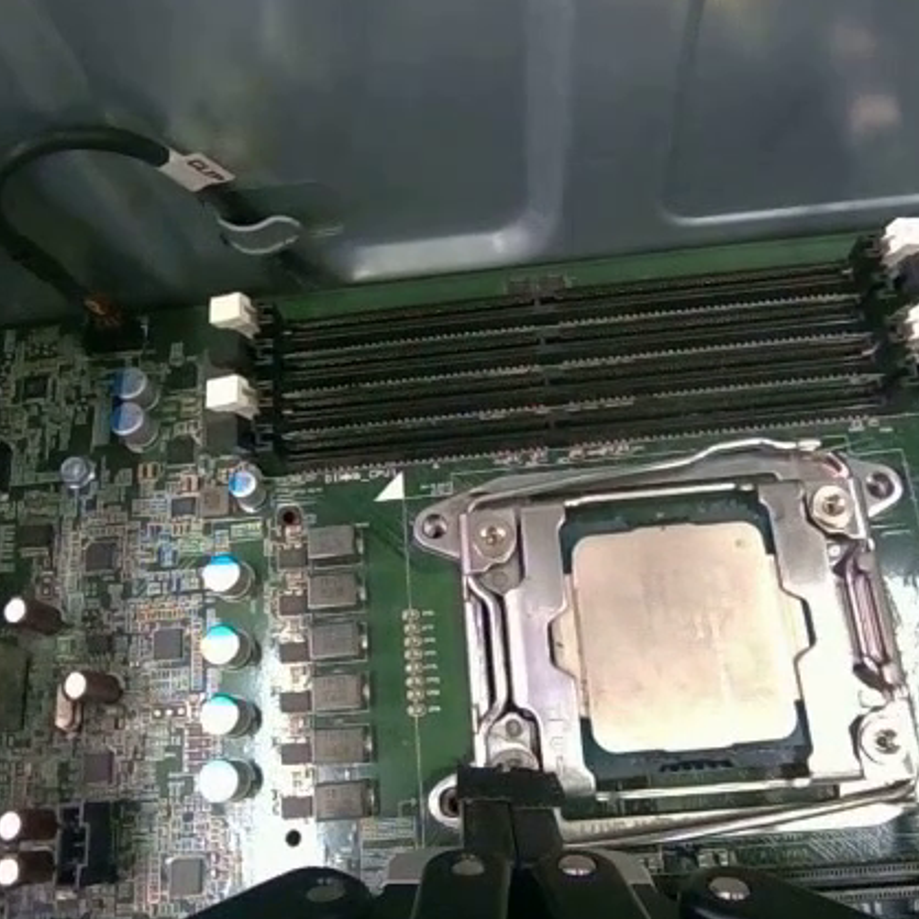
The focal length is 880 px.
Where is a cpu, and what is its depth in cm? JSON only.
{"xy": [678, 636], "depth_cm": 17.1}
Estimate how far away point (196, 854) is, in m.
0.17
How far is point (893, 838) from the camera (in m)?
0.16
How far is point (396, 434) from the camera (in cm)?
19.6
